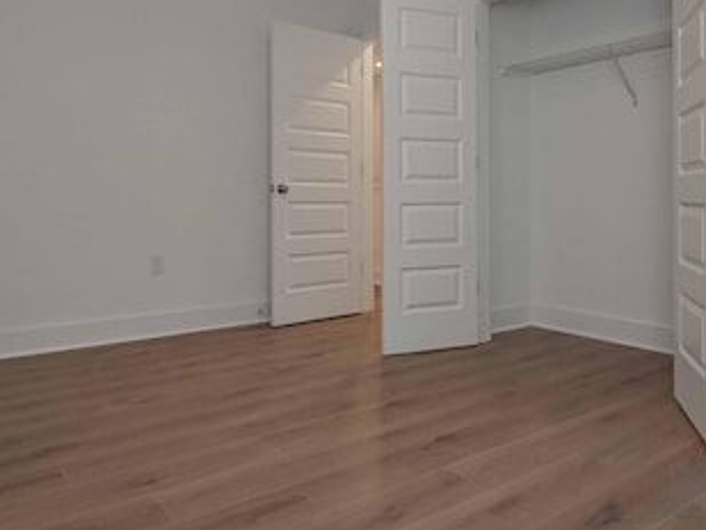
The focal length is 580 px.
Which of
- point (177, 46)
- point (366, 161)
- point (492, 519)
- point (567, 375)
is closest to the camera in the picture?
point (492, 519)

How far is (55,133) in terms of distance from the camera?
3.43m

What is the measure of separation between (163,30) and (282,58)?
2.65 feet

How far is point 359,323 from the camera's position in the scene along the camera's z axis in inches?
168

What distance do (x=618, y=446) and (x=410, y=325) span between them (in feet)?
4.71

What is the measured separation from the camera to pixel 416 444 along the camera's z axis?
218 cm

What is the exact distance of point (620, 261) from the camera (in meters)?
3.56

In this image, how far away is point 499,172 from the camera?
3.85 metres

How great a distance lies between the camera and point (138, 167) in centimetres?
373

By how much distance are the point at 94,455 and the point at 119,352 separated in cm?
143

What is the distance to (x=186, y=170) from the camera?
3921mm

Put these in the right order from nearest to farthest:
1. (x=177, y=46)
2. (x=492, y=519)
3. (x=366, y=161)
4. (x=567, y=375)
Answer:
(x=492, y=519), (x=567, y=375), (x=177, y=46), (x=366, y=161)

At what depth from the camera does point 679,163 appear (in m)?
2.38

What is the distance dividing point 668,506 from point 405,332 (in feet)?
5.82

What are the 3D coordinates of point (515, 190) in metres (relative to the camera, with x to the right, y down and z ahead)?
(1.12, -0.53, 3.95)

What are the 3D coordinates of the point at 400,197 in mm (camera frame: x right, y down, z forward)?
(281, -407, 3310)

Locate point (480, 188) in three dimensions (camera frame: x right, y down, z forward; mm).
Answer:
(810, -502, 3611)

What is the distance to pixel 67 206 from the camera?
3522mm

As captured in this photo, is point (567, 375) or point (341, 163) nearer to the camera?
point (567, 375)

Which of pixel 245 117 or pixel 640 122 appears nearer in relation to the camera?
pixel 640 122

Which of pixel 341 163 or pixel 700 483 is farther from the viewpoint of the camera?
pixel 341 163

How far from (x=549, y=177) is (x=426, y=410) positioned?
2114 mm

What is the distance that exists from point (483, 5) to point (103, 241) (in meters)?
2.78
